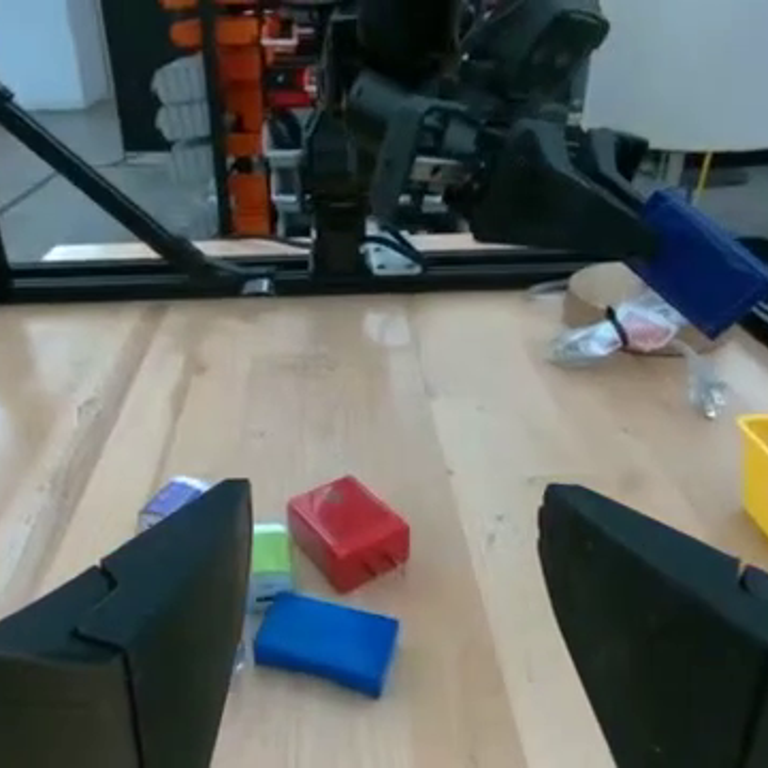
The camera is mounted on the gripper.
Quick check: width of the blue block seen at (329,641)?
3.5 cm
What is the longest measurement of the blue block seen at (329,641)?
6.2 cm
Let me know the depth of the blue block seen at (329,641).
31.9 cm
